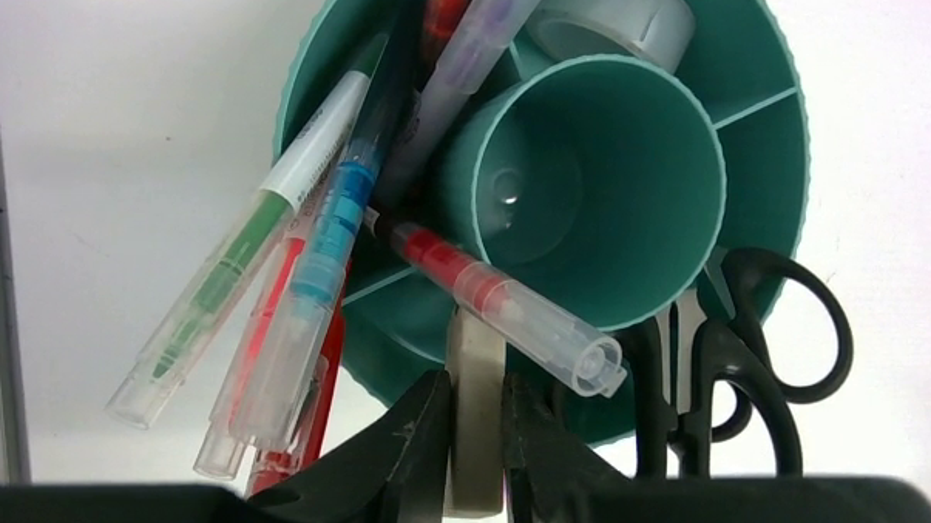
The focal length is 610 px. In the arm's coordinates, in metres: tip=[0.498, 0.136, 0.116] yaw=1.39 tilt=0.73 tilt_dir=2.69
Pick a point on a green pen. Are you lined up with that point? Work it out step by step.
Green pen: pixel (170, 355)
Spot straight below the gripper: (474, 384)
Error right in the image: about -0.061 m
Error up in the image: about 0.017 m
Image right, in the arm's axes = (cos(yaw), sin(yaw)) = (cos(1.39), sin(1.39)) = (0.180, 0.984)
Image up, in the arm's axes = (-sin(yaw), cos(yaw)) = (-0.984, 0.180)
Move = error right * image right + error up * image up = -0.061 * (0.180, 0.984) + 0.017 * (-0.984, 0.180) = (-0.028, -0.057) m
New position = tip + move = (0.498, 0.136) + (-0.028, -0.057) = (0.470, 0.079) m
Length of the move = sqrt((-0.028)^2 + (-0.057)^2) = 0.064 m
Lined up (within 0.02 m)? 0.064 >= 0.02, so no
